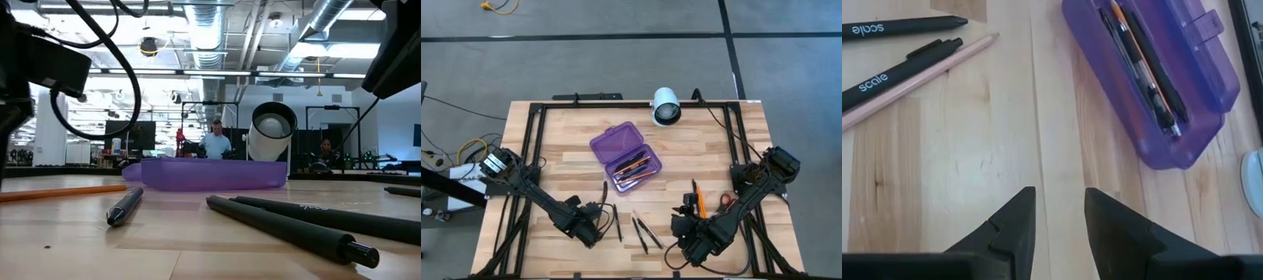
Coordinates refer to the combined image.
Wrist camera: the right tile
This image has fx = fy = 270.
* **the pale pencil at [882, 103] lateral position vs fingertips:** Left 0.108 m
* **end effector to the pale pencil at [882, 103] axial:** 0.077 m
